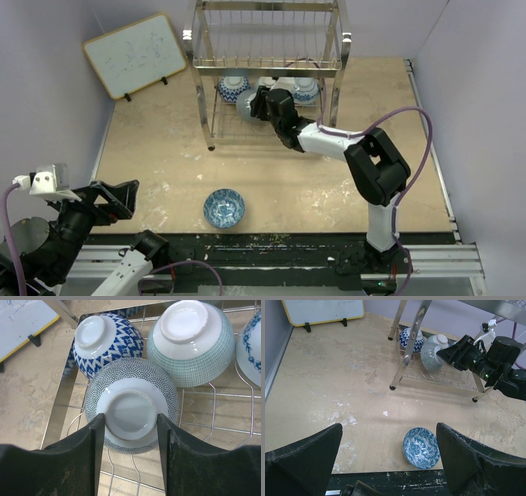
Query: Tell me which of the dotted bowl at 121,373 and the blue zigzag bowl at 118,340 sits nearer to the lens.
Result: dotted bowl
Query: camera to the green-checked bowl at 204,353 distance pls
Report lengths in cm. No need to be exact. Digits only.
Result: 17
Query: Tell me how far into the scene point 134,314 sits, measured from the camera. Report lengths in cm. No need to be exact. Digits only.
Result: 27
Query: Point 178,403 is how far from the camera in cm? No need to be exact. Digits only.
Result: 17
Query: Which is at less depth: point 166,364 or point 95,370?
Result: point 166,364
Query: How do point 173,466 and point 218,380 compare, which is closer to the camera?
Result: point 173,466
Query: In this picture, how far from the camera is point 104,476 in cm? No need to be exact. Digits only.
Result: 27
